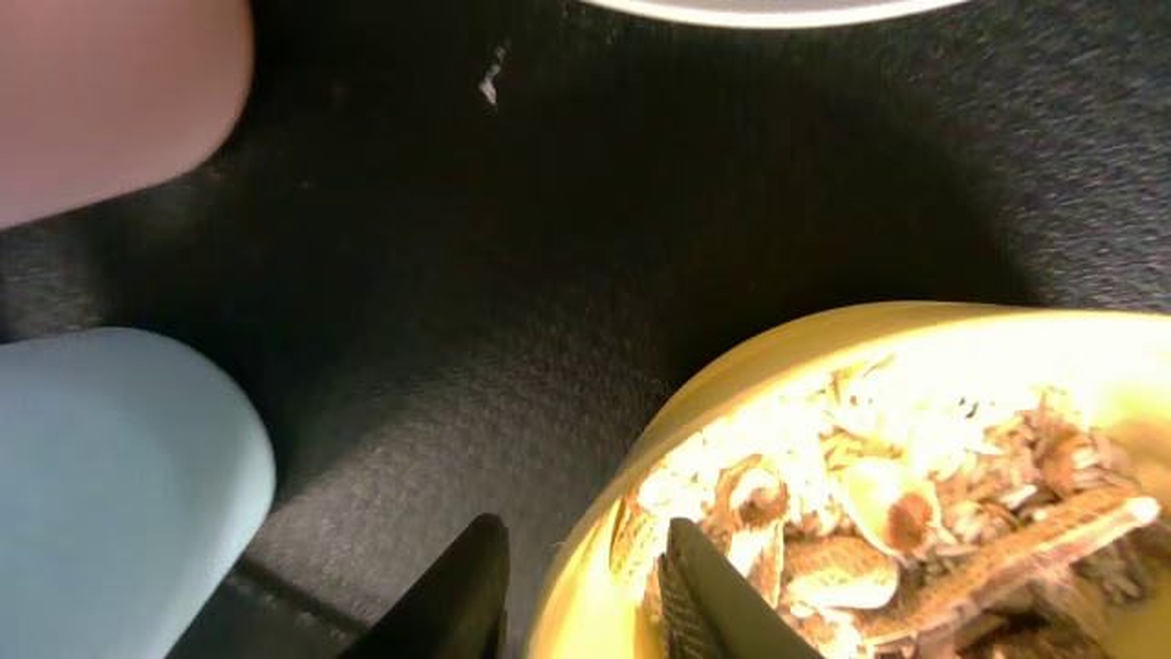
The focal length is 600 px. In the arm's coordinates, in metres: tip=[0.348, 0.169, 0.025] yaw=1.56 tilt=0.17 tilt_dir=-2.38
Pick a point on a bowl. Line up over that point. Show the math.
Bowl: pixel (1091, 350)
Going straight down, the gripper lands at: (598, 451)
Offset right in the image ~ 0.075 m
Offset up in the image ~ 0.033 m
Image right, in the arm's axes = (cos(yaw), sin(yaw)) = (cos(1.56), sin(1.56)) = (0.011, 1.000)
Image up, in the arm's axes = (-sin(yaw), cos(yaw)) = (-1.000, 0.011)
Move = offset right * image right + offset up * image up = 0.075 * (0.011, 1.000) + 0.033 * (-1.000, 0.011) = (-0.032, 0.075) m
Target = tip + move = (0.348, 0.169) + (-0.032, 0.075) = (0.316, 0.244) m
Length of the move = sqrt((-0.032)**2 + 0.075**2) = 0.082 m
Lined up before the move (within 0.02 m)? 0.082 >= 0.02, so no
